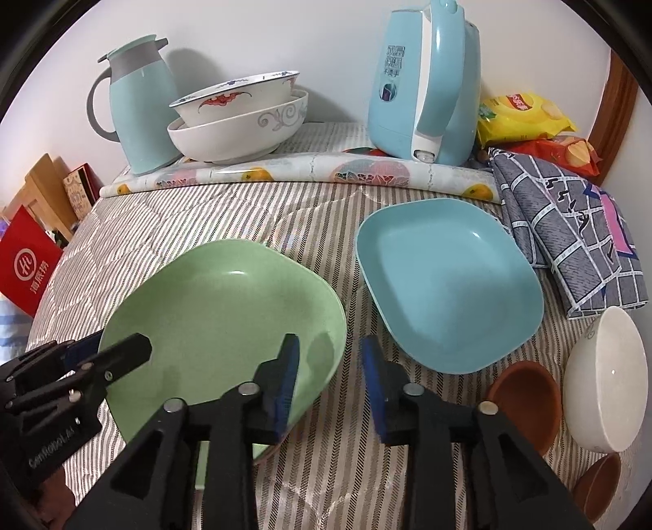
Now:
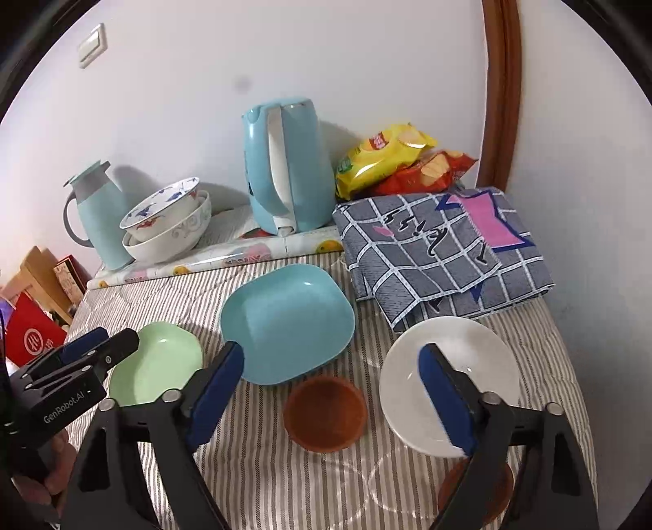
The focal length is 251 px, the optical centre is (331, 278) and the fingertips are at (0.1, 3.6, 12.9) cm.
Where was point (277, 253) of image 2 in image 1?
[417, 181]
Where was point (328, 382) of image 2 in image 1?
[534, 370]
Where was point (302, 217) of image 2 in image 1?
[450, 147]
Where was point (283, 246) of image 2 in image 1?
[428, 174]
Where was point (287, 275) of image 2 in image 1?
[447, 213]
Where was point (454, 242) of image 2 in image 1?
[593, 232]
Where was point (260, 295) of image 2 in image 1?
[404, 230]
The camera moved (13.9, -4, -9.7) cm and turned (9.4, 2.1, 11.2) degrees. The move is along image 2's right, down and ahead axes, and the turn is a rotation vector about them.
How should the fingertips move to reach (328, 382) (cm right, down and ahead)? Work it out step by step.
Same point in image 1: (534, 370)
Lens distortion: too large to triangulate
Depth ≈ 21.2 cm
Right of the camera ≈ -0.3 cm
Down from the camera ≈ 9.3 cm
From the fingertips = (right, down, depth) - fingertips = (-0.3, 9.3, 21.2) - (0.1, 3.6, 12.9) = (-0.4, 5.7, 8.3) cm
Between the fingers? no
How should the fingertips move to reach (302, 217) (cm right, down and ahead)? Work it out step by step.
Same point in image 1: (450, 147)
Lens distortion: too large to triangulate
Depth ≈ 36.2 cm
Right of the camera ≈ -4.3 cm
Down from the camera ≈ -9.0 cm
From the fingertips = (right, down, depth) - fingertips = (-4.3, -9.0, 36.2) - (0.1, 3.6, 12.9) = (-4.4, -12.6, 23.3) cm
Between the fingers? no
